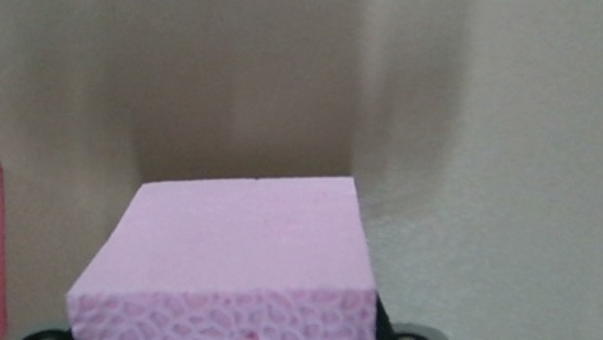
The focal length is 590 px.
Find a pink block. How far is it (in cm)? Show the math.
Position in the image: (223, 311)
Edges: (71, 318), (375, 311)
Apparent size = √((375 - 71)² + (318 - 311)²) = 304 px
Real size ≈ 5.9 cm
Distance from the camera = focal length × real size / apparent size = 590 × 5.9 / 304 = 11.5 cm
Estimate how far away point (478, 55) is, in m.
0.170
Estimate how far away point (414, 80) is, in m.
0.172
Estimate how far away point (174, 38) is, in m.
0.176
